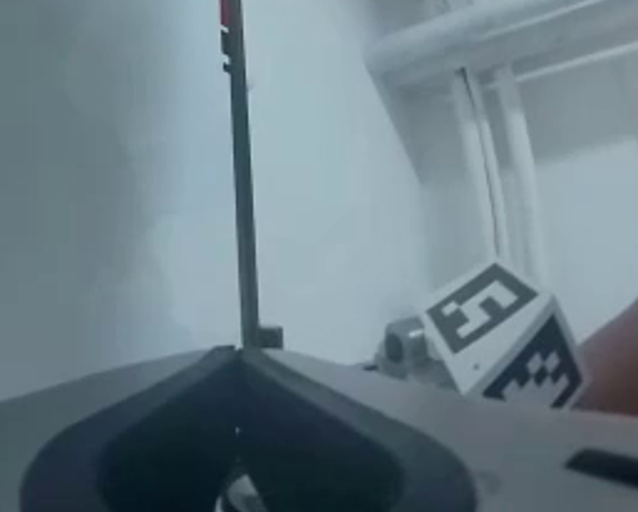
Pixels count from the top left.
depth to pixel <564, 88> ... 1.59 metres
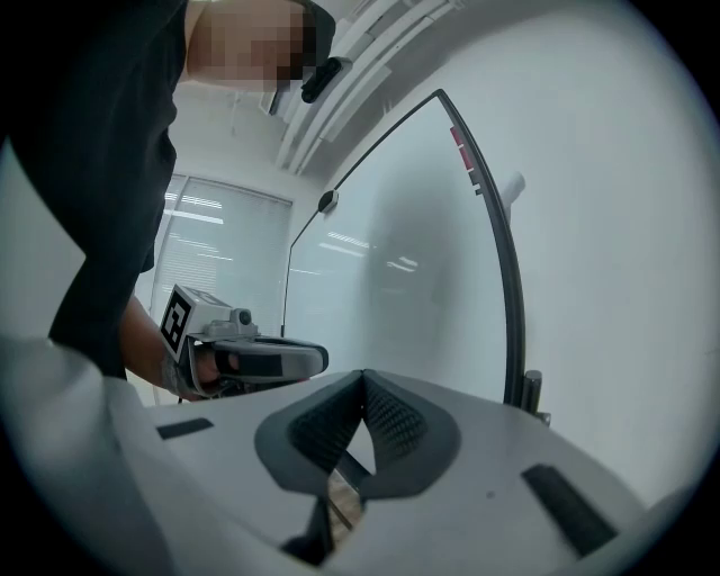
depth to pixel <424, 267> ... 0.26 metres
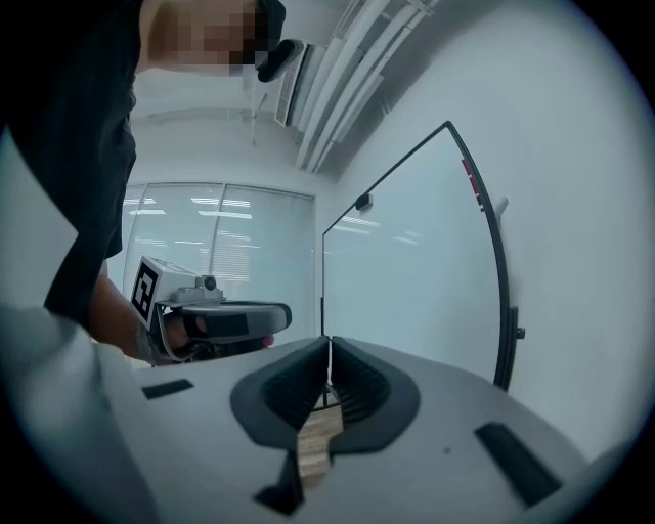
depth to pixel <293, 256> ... 1.66 metres
